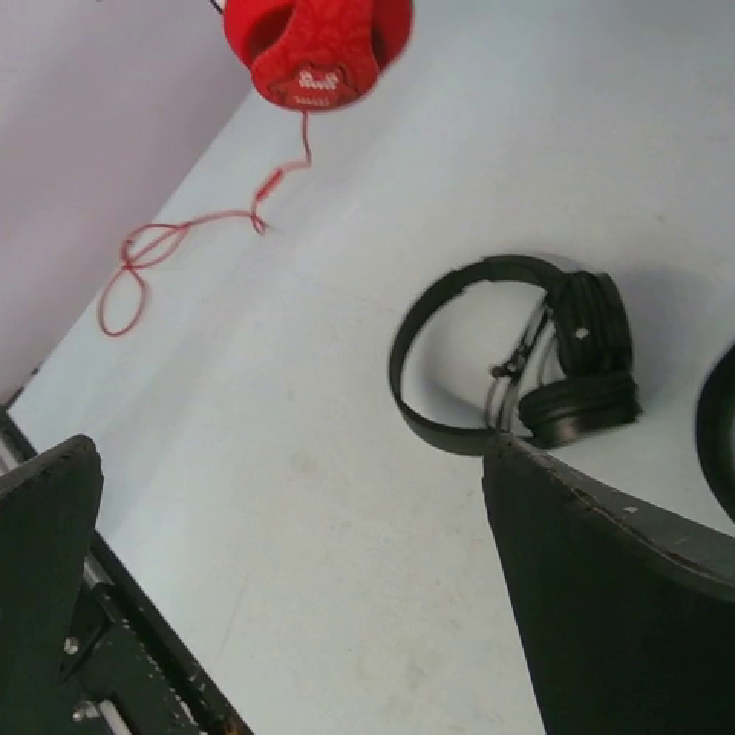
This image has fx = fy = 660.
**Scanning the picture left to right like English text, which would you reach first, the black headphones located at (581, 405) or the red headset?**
the red headset

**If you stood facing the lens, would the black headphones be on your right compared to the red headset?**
no

